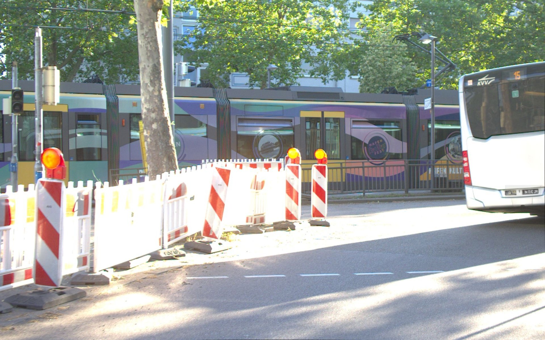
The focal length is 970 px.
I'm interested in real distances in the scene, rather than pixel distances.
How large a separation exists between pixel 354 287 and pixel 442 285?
3.55 ft

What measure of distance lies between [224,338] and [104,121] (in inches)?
717

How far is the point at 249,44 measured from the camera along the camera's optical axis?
46898 mm

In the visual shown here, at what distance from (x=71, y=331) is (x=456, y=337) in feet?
10.6

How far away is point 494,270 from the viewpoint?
12637mm

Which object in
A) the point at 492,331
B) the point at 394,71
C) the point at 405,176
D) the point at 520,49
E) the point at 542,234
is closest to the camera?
the point at 492,331

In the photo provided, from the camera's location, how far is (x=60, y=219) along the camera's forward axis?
366 inches

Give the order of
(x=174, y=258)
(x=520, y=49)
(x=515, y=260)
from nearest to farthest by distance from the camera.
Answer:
(x=174, y=258)
(x=515, y=260)
(x=520, y=49)

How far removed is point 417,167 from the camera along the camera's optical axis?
99.7 ft

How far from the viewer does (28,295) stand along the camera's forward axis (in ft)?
31.9

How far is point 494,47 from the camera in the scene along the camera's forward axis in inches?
2123

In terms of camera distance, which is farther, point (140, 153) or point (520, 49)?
point (520, 49)

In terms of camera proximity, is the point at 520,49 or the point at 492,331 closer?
the point at 492,331

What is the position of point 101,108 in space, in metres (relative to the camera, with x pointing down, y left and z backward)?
(-1.51, 4.44, -25.50)

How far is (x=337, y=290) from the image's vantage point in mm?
10769

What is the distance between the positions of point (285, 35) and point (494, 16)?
16.1 m

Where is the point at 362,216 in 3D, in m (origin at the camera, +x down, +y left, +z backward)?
(1.12, -2.10, -22.17)

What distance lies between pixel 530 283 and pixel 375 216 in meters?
10.5

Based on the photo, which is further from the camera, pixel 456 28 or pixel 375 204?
pixel 456 28

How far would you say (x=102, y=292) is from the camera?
10.2 m

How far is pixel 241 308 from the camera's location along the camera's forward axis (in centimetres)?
947

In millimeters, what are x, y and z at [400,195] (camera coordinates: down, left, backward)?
(794, -3590, -26923)

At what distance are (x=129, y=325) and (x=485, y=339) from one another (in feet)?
9.97
